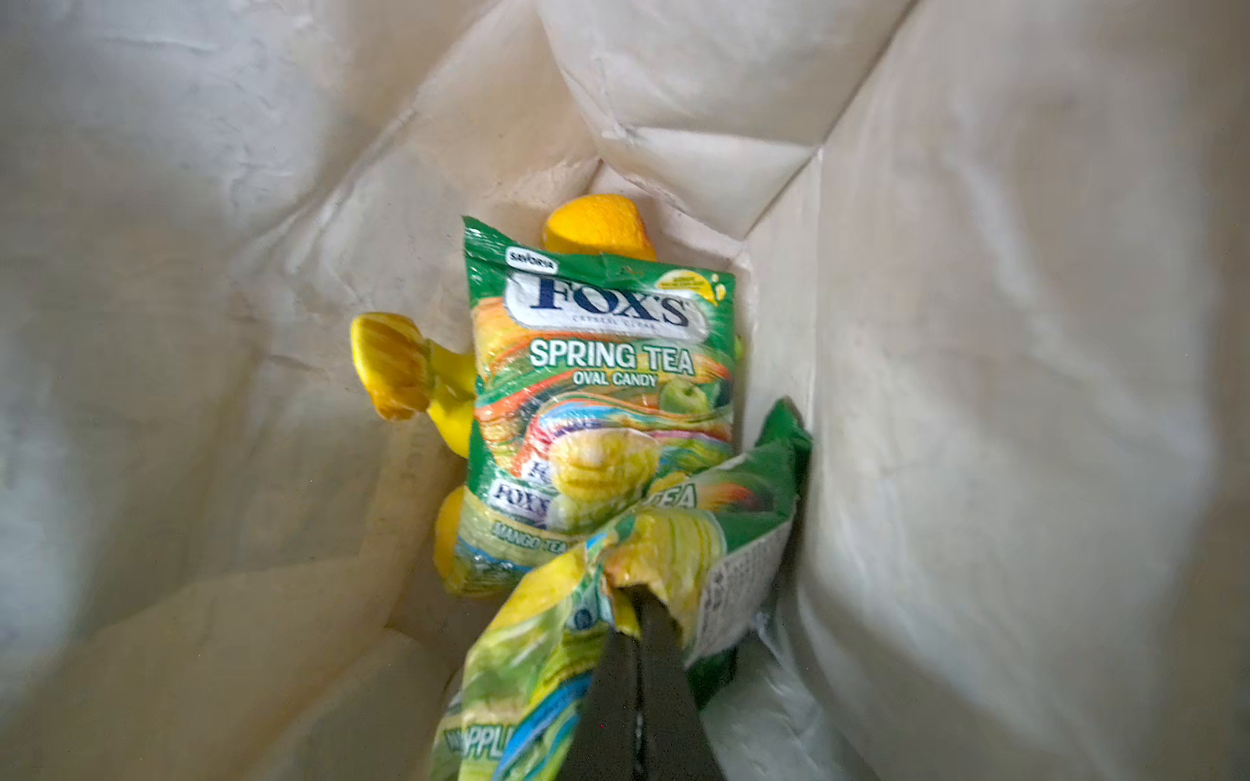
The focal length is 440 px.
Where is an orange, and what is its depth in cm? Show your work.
Position in the image: (594, 226)
Opposite edges: (547, 219), (645, 228)
Apparent span = √((645 - 547)² + (228 - 219)²) = 98 px
True span ≈ 4.8 cm
Distance = focal length · true span / apparent span = 440 · 4.8 / 98 = 21.6 cm
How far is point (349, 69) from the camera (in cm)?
13.1
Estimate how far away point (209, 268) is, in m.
0.132
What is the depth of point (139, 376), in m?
0.119
